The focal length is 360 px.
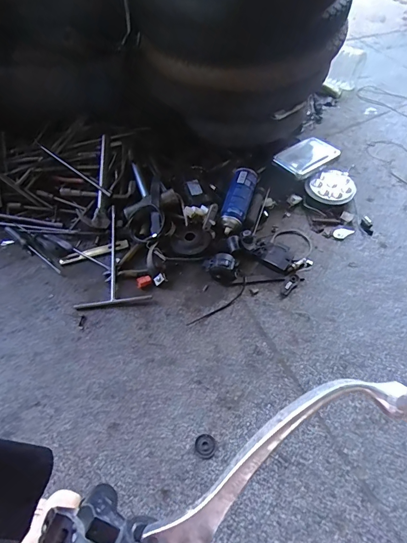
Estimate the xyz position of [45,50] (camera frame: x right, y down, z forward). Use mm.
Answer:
(-443, -620, 1019)

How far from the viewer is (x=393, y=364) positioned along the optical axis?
0.746m

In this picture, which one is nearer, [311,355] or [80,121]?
[311,355]

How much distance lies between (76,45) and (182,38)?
31.9cm

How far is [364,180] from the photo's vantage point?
1.055 metres

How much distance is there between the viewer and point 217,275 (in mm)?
868

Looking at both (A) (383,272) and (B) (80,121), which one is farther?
(B) (80,121)

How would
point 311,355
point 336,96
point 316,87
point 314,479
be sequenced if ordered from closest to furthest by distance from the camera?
point 314,479, point 311,355, point 316,87, point 336,96

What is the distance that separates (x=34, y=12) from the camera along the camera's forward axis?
0.946 metres

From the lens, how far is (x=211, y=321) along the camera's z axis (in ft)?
2.713

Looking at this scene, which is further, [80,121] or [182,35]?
[80,121]

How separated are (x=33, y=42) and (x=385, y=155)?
3.506ft

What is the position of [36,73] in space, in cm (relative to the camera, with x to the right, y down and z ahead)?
(-48.1, -56.8, 104.3)

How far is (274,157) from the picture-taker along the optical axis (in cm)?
104.4

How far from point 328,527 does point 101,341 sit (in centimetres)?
55.5

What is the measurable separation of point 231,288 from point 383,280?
0.363 m

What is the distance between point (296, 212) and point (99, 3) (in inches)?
29.76

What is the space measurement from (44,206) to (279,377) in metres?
0.766

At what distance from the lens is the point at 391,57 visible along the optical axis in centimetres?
143.5

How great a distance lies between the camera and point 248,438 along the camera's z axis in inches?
26.86

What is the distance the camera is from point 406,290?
851 millimetres

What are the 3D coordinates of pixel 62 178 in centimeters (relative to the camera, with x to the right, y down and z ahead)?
(-39.5, -25.9, 101.5)

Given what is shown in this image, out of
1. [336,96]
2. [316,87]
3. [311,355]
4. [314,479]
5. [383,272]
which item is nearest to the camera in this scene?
[314,479]
